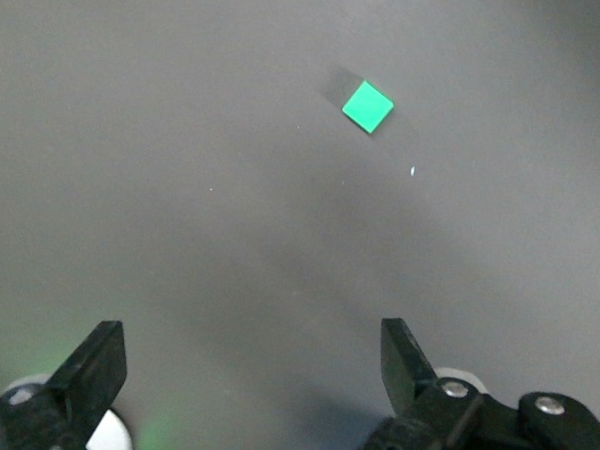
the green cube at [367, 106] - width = 1.5 in.
